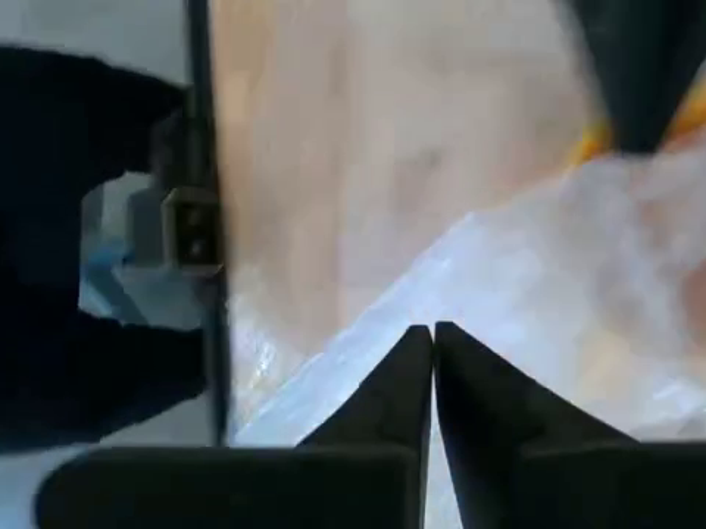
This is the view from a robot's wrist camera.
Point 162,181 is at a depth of twenty-nine centimetres.
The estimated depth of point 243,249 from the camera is twenty-nine centimetres.
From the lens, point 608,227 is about twenty-two centimetres away.
